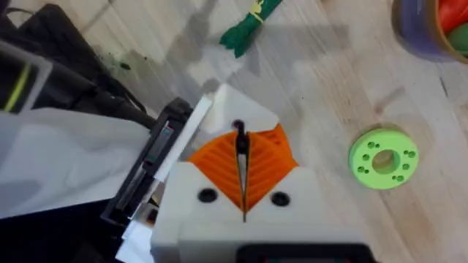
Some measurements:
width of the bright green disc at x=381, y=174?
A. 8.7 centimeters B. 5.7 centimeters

A

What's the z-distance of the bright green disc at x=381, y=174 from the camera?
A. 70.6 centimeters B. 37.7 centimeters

B

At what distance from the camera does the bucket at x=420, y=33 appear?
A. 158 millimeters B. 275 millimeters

B

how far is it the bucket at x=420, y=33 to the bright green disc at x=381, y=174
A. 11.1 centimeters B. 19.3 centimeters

B

